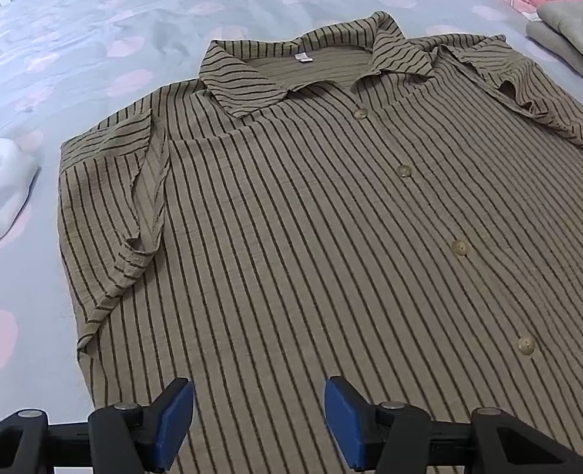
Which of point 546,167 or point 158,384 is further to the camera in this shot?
point 546,167

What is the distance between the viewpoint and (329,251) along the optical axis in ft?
1.18

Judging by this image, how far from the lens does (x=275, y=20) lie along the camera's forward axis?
2.169 ft

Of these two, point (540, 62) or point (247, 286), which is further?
point (540, 62)

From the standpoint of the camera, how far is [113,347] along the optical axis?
0.31 meters

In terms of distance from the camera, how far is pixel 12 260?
379mm

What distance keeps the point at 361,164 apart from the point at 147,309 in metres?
0.24

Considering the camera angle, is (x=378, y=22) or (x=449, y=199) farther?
(x=378, y=22)

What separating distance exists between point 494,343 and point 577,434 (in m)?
0.10

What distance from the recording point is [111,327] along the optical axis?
1.066ft

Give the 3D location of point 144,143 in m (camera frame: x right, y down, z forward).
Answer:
(-0.155, -0.103, 0.448)

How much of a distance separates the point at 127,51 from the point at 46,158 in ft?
0.85

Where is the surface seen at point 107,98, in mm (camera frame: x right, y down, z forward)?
(-249, -196, 548)

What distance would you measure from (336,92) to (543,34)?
428 millimetres

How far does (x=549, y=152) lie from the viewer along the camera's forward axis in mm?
440

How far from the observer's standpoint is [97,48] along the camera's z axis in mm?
664

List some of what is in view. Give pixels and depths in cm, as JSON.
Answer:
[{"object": "spotted bedsheet", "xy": [82, 26], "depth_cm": 75.1}, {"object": "striped shirt", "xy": [347, 242], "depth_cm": 36.2}]

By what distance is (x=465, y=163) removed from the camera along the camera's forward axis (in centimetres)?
42.2
